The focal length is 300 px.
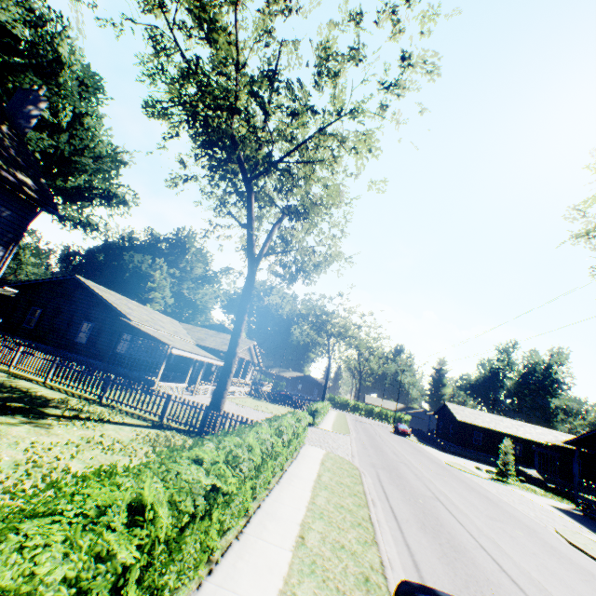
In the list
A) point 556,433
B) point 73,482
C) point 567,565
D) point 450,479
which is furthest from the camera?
point 556,433

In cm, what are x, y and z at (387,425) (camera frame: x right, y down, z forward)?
(1970, 2786, 6531)

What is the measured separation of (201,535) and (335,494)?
7019 millimetres

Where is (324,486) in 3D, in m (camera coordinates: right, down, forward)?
(0.96, 6.85, 10.83)

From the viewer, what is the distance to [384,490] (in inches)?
510

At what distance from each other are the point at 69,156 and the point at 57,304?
86.3ft

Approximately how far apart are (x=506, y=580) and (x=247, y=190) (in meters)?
17.9

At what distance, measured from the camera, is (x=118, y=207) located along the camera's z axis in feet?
140

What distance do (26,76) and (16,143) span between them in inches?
1134

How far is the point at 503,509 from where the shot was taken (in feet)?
50.5

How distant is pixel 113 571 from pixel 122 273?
207 ft

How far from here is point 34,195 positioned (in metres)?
10.2

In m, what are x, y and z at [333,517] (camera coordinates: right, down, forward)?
(1.01, 6.15, 8.36)

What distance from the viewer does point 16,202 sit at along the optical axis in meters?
9.96

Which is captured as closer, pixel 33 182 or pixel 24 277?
pixel 33 182

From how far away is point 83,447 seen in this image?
28.3 ft

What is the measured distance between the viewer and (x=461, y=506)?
545 inches

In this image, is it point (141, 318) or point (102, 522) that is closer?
point (102, 522)

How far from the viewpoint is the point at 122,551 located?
2451 mm

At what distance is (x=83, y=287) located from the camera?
23.5 m

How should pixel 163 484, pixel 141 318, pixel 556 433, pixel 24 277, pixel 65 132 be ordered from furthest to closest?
1. pixel 24 277
2. pixel 556 433
3. pixel 65 132
4. pixel 141 318
5. pixel 163 484

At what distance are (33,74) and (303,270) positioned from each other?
34051 mm

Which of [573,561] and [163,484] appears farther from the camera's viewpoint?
[573,561]
